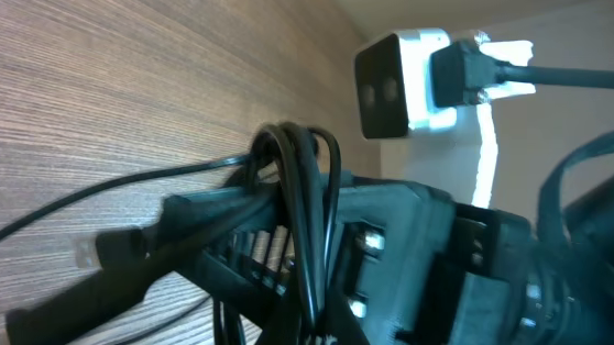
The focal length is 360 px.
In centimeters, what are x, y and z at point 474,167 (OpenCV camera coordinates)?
(6.3, -0.2, 13.2)

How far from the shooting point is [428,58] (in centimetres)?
13.1

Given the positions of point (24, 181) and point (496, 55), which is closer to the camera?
point (496, 55)

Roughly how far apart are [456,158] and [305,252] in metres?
0.081

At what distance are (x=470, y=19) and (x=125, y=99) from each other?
811 mm

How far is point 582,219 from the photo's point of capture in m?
0.140

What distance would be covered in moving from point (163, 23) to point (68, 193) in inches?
7.78

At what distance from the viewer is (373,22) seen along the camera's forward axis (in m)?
0.857

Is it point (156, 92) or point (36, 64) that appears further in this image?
point (156, 92)

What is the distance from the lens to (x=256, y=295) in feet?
0.349

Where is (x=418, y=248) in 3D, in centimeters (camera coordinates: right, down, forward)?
(3.4, 2.3, 10.8)

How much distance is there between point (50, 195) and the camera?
0.891 ft

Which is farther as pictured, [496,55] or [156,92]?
[156,92]

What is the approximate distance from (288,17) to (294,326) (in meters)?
0.599

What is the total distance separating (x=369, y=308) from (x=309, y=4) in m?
0.661

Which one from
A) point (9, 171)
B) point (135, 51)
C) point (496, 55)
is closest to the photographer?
point (496, 55)

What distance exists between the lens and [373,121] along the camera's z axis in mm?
156

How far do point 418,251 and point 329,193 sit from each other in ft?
0.107

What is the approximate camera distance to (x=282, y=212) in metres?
0.110

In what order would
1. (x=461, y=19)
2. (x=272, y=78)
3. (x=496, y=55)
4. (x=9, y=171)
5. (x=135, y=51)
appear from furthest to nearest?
1. (x=461, y=19)
2. (x=272, y=78)
3. (x=135, y=51)
4. (x=9, y=171)
5. (x=496, y=55)

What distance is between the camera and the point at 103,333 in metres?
0.297

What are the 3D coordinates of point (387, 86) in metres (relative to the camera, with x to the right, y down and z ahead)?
(0.032, -0.034, 0.142)

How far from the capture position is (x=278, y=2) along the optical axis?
570 mm
